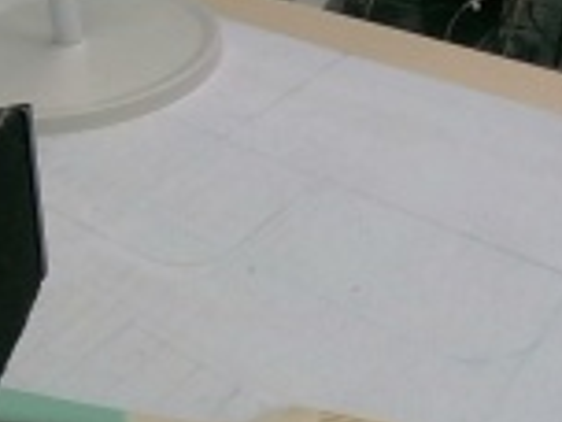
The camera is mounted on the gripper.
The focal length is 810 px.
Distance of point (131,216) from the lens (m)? About 0.393 meters from the camera.
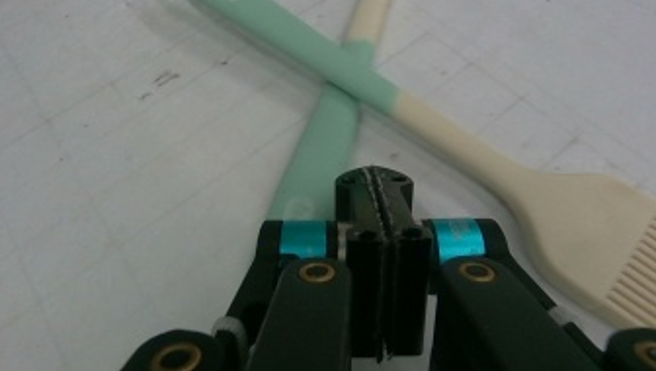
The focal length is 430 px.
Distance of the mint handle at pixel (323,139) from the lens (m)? About 0.121 meters from the camera.
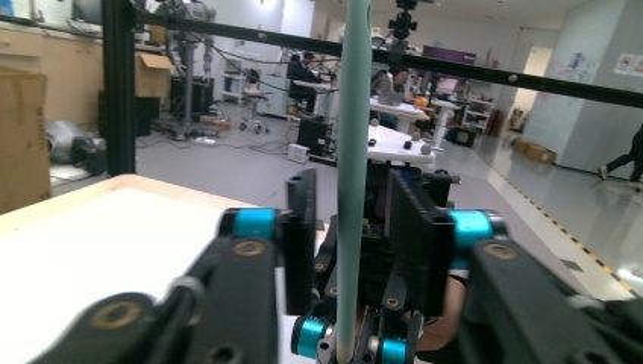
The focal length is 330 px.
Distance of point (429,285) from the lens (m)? About 0.079 meters from the camera.
